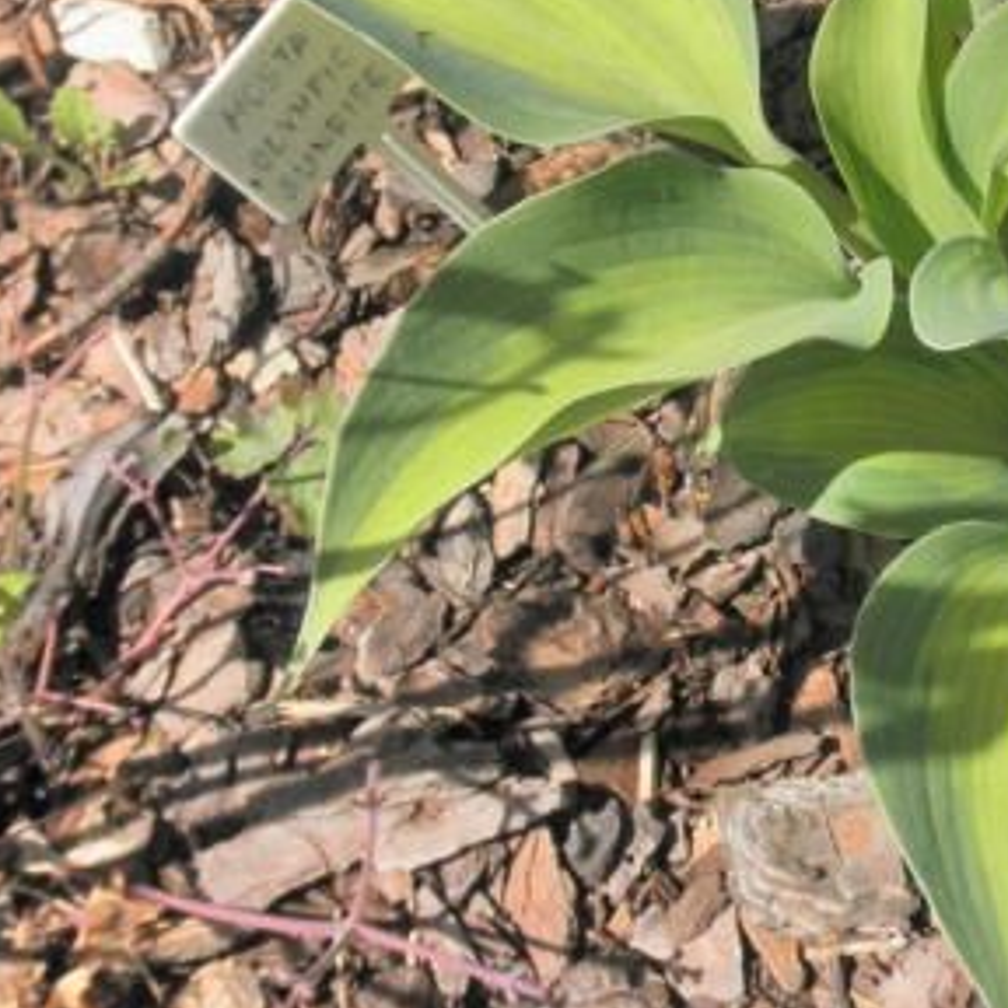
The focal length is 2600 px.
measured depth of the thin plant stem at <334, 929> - 630 millimeters
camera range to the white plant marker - 589 millimeters
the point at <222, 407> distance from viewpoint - 708 millimeters
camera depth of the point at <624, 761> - 656 millimeters
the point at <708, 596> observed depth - 668 millimeters
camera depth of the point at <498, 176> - 740 millimeters
